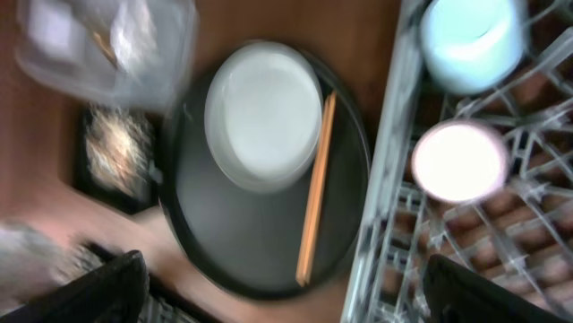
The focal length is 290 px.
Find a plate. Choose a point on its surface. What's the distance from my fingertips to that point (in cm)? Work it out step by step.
Where the fingertips would meet: at (283, 267), depth ≈ 9.5 cm
Plate: at (264, 113), depth ≈ 41.6 cm
Ahead = object depth - fingertip depth = 41.6 - 9.5 = 32.1 cm
Right of the fingertips ≈ -2.7 cm
Down from the fingertips ≈ -10.2 cm
Straight-line distance = √(ahead² + right² + down²) = √(32.1² + (-2.7)² + (-10.2)²) = 33.8 cm
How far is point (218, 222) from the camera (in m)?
0.464
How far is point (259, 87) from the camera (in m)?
0.418
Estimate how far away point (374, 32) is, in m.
0.345
